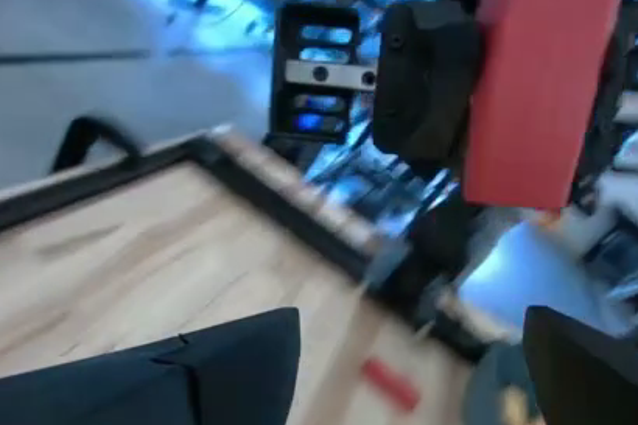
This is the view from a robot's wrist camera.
Prompt: From the tips of the fingers, how far forward along the approach axis is the red block at [545, 14]?
Response: Approx. 2.6 inches.

Prompt: am i left of the red block at [545, 14]
Response: Yes.

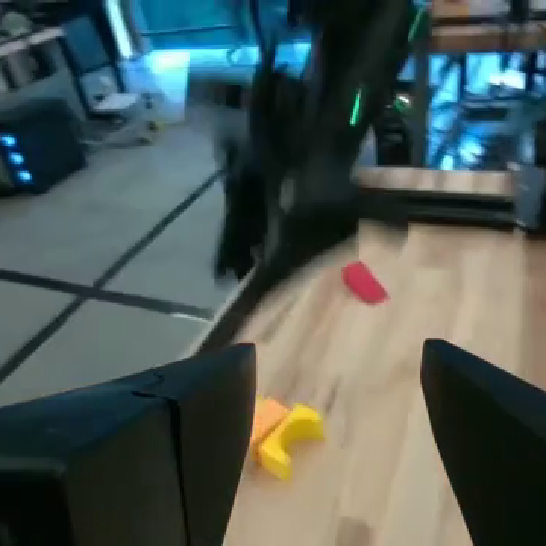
Prompt: From the tips of the fingers, how far forward along the approach axis is the yellow block at [302, 425]?
Response: Approx. 11.6 inches.

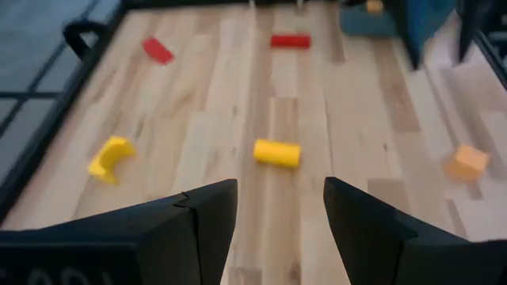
Prompt: From the tips of the fingers, how far forward along the approach axis is the yellow block at [119, 149]?
Response: Approx. 10.2 inches.

